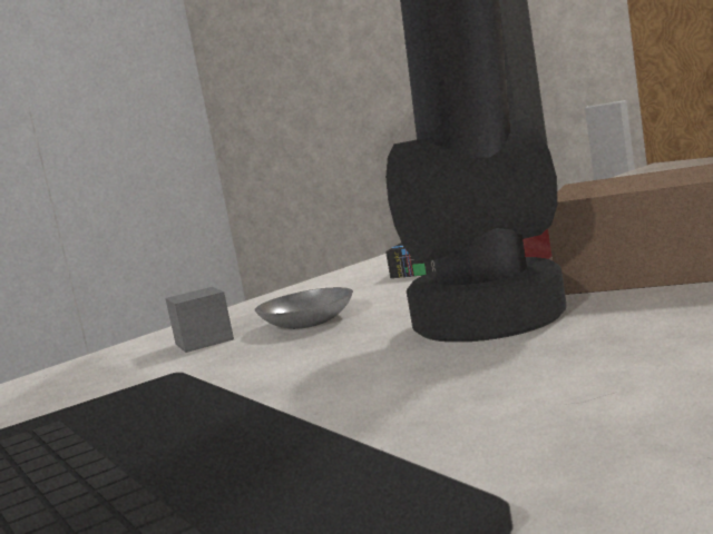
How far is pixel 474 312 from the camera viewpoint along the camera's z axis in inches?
20.96

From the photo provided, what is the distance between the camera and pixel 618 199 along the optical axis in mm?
592

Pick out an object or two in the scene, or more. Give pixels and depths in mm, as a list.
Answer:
- bowl (304, 303): 718 mm
- cube (199, 318): 660 mm

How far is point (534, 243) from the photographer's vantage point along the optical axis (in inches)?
28.98

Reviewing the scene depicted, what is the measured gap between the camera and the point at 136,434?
438 millimetres

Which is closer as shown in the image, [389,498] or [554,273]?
[389,498]

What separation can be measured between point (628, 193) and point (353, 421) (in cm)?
28.6

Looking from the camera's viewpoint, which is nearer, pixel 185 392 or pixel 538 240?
pixel 185 392

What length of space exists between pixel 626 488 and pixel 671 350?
0.17 metres

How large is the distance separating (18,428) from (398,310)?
304 millimetres

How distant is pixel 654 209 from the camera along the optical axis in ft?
1.92

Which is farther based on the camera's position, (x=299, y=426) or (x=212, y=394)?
(x=212, y=394)

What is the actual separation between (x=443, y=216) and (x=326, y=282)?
13.85 inches

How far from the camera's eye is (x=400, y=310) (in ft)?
2.19

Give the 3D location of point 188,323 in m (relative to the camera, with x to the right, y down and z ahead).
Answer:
(-0.135, 0.045, 0.657)

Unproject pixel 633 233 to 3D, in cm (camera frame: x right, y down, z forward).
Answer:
(20.2, -2.5, 59.3)

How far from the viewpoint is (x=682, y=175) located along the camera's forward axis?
2.076ft

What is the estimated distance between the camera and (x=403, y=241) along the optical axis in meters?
0.59
